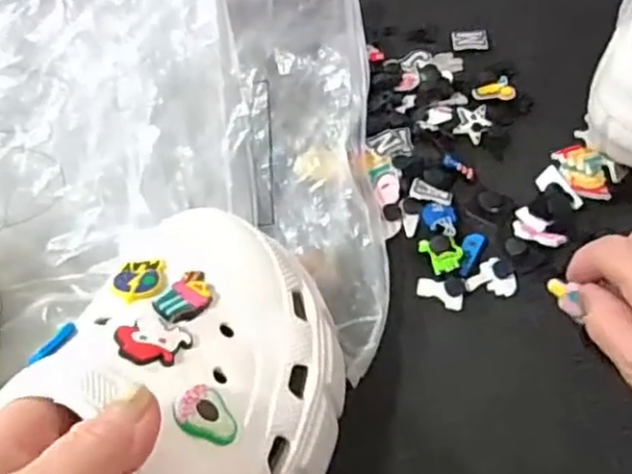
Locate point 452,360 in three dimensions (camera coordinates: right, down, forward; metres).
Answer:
(0.074, 0.066, 0.377)

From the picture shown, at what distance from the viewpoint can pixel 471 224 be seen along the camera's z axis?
43.6cm

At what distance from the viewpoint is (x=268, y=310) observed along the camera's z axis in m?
0.311

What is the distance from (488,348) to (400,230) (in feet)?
0.290

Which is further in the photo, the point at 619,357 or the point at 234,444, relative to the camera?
the point at 619,357

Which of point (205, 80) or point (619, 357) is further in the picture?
point (205, 80)

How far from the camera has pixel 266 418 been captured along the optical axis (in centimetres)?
28.0

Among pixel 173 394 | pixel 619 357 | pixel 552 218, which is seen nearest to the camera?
pixel 173 394

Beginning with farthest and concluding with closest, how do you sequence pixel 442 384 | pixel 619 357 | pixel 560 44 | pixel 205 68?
pixel 560 44 → pixel 205 68 → pixel 442 384 → pixel 619 357

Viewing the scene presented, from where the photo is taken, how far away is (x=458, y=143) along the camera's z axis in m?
0.467

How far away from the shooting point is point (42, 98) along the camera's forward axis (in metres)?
0.429

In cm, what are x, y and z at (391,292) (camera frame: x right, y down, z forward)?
(4.3, 3.1, 39.2)

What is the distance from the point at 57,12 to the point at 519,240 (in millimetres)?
321

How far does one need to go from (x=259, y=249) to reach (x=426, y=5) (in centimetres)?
34.8

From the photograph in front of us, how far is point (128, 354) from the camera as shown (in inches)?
10.59

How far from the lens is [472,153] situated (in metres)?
0.465

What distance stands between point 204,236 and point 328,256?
9.5cm

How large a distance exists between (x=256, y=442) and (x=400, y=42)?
0.368 meters

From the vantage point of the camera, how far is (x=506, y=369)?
377 millimetres

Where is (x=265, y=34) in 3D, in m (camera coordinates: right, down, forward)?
(-0.036, -0.149, 0.503)

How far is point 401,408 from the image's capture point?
364mm

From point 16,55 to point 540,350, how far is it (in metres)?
0.362

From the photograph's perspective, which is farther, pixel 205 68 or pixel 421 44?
pixel 421 44
